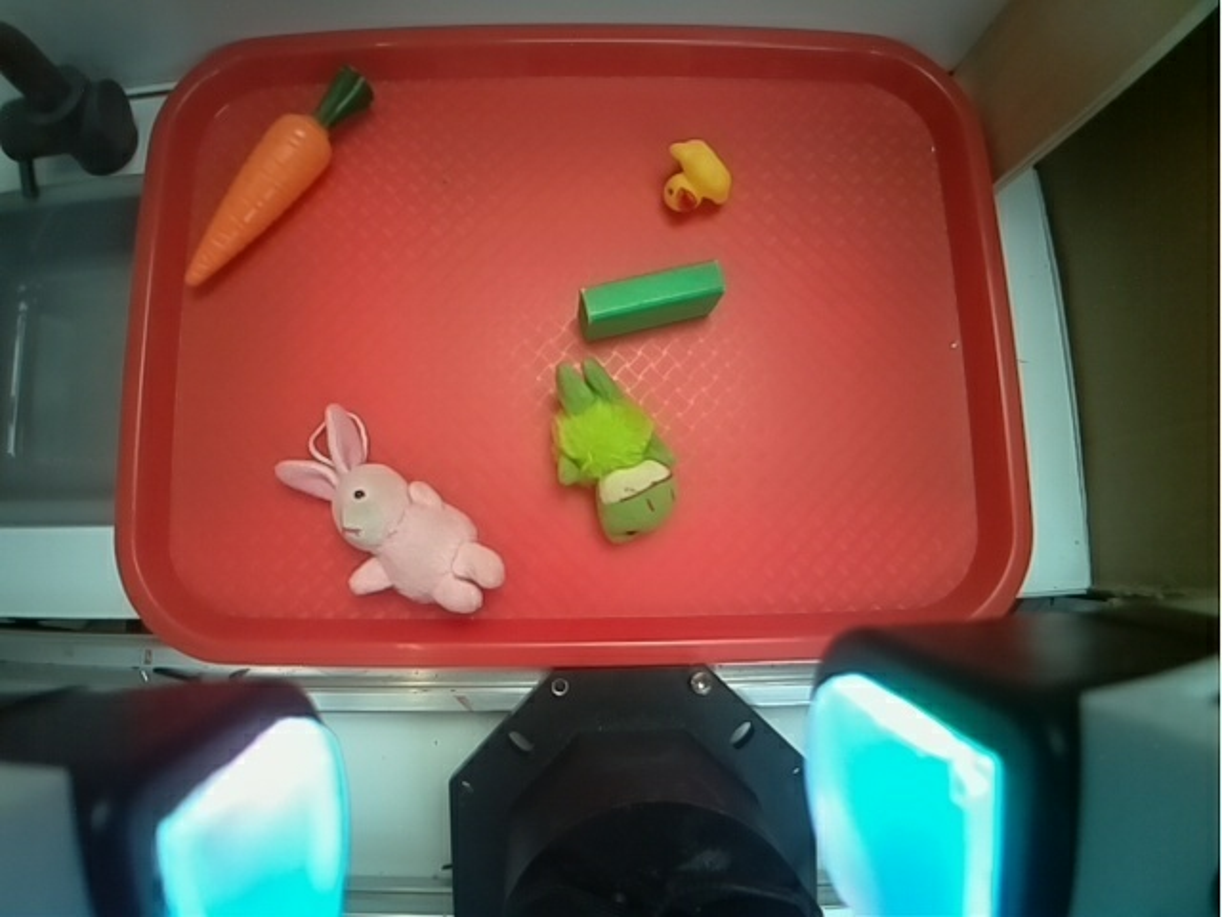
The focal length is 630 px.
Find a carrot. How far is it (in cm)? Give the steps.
Position in the image: (264, 186)
Edge pixels: (249, 159), (297, 197)
Span in pixels = √((297 - 249)² + (197 - 159)²) = 61 px
True span ≈ 3.0 cm
Depth = focal length · true span / span in pixels = 630 · 3.0 / 61 = 31.0 cm
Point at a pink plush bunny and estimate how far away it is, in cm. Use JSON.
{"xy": [398, 522], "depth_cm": 27.2}
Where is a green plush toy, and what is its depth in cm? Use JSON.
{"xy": [611, 461], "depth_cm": 28.4}
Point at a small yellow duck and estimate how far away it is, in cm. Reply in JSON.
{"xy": [701, 176], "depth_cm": 29.9}
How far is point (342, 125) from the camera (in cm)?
31.8
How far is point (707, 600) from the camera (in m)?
0.297
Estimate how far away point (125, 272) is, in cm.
31.6
